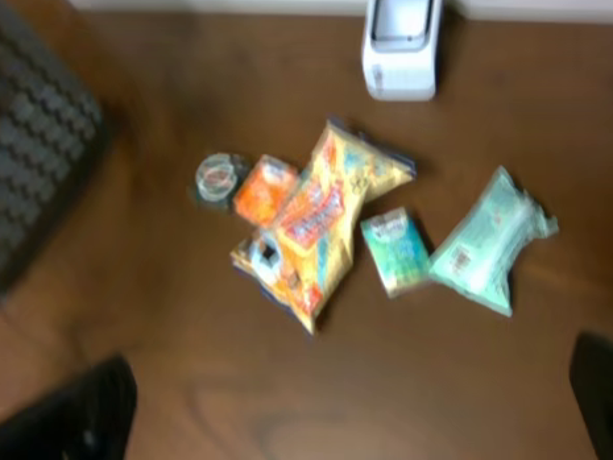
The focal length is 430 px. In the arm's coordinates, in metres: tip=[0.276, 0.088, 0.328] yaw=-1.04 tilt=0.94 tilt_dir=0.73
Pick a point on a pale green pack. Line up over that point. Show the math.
Pale green pack: at (506, 222)
Where the gripper would land: (439, 429)
Gap right in the picture: about 0.082 m
Gap up in the picture: about 0.177 m
Picture right, in the arm's axes = (cos(yaw), sin(yaw)) = (cos(-1.04), sin(-1.04)) = (0.506, -0.862)
Picture up, in the arm's axes = (-sin(yaw), cos(yaw)) = (0.862, 0.506)
Move = gap right * picture right + gap up * picture up = 0.082 * (0.506, -0.862) + 0.177 * (0.862, 0.506) = (0.194, 0.019) m
New position = tip + move = (0.276, 0.088) + (0.194, 0.019) = (0.470, 0.107) m
Length of the move = sqrt(0.194^2 + 0.019^2) = 0.195 m
Lined up to begin with (within 0.02 m)? 0.195 >= 0.02, so no
